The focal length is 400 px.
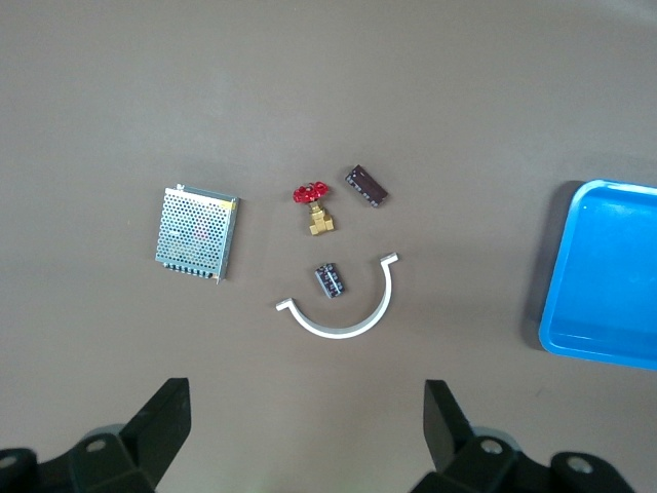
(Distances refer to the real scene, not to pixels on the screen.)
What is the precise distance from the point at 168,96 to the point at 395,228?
0.391m

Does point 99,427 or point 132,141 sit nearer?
point 132,141

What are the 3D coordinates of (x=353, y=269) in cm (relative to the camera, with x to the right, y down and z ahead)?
(3.4, 2.9, 61.5)

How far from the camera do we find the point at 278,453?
0.668 m

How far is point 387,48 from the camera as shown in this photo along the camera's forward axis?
1.853 ft

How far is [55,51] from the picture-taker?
1.907 ft

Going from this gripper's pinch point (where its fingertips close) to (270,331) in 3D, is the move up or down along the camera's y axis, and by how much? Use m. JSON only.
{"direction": "down", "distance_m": 0.066}

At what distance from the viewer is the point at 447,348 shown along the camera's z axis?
2.068 ft

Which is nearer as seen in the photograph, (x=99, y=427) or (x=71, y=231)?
(x=71, y=231)

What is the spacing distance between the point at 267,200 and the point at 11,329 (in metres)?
0.478

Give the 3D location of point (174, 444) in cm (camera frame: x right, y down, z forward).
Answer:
(-5.5, 6.7, 13.7)

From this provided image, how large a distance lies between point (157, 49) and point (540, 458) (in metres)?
0.879

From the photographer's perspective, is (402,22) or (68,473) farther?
(402,22)

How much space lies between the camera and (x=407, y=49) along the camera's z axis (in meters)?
0.564

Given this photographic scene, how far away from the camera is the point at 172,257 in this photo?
23.30 inches

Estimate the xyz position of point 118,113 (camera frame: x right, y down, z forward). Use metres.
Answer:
(-0.319, -0.206, 0.592)

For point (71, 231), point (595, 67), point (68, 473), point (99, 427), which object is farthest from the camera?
point (99, 427)

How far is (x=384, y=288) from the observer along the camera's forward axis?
2.026 feet

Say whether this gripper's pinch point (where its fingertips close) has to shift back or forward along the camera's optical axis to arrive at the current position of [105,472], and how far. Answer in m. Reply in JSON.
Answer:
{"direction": "back", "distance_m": 0.069}

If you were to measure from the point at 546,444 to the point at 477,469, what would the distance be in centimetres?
69.2

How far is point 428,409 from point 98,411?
2.336 ft

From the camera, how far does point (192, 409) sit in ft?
2.169

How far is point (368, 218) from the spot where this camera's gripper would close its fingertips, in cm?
45.7

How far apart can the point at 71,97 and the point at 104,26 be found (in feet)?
0.375

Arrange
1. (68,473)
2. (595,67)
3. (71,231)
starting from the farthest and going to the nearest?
(71,231) → (595,67) → (68,473)

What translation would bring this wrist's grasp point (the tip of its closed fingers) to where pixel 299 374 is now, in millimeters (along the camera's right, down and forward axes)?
(-42, 138, 481)

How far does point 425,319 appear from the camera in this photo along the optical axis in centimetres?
62.4
